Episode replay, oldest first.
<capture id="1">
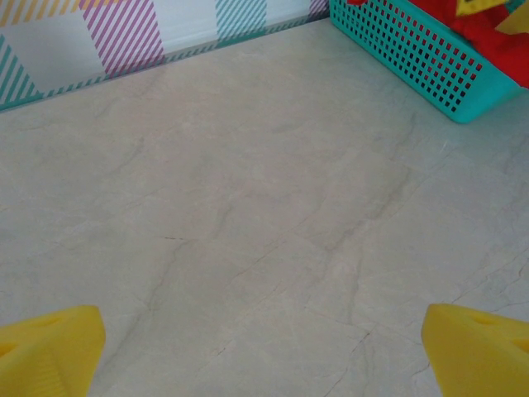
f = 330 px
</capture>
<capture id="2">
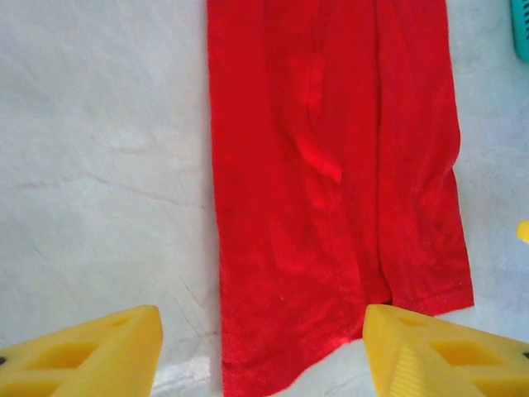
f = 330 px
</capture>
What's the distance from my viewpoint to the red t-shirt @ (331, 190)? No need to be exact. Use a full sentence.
Measured from the camera, the red t-shirt @ (331, 190) is 22 cm away.
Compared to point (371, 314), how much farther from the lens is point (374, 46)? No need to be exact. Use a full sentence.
Along the depth axis, point (374, 46) lies beyond point (371, 314) by 18 cm.
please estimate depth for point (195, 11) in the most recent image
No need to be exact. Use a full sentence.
The distance between the lens and point (195, 11) in the most recent image is 18 cm.
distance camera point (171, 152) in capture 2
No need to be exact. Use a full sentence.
As far as I can tell, point (171, 152) in capture 2 is 17 cm from the camera.
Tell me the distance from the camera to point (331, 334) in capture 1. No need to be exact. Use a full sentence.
The distance between the camera and point (331, 334) in capture 1 comes out to 28 cm.
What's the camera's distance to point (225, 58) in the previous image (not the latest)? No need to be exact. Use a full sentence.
As far as I can tell, point (225, 58) in the previous image (not the latest) is 47 cm from the camera.
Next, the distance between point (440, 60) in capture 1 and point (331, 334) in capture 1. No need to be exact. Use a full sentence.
The real-world distance between point (440, 60) in capture 1 and point (331, 334) in capture 1 is approximately 34 cm.
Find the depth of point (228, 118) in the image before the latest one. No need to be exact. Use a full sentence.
The distance from the camera to point (228, 118) in the image before the latest one is 41 cm.
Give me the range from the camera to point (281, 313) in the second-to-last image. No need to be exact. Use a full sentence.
From the lens, point (281, 313) in the second-to-last image is about 28 cm away.
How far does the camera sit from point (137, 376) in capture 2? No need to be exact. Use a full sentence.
The distance between the lens and point (137, 376) in capture 2 is 8 cm.
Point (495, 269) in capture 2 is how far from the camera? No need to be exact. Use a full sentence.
The distance from the camera to point (495, 269) in capture 2 is 36 cm.
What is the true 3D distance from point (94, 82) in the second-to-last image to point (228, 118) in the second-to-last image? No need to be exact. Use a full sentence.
In the real scene, point (94, 82) in the second-to-last image and point (228, 118) in the second-to-last image are separated by 21 cm, point to point.
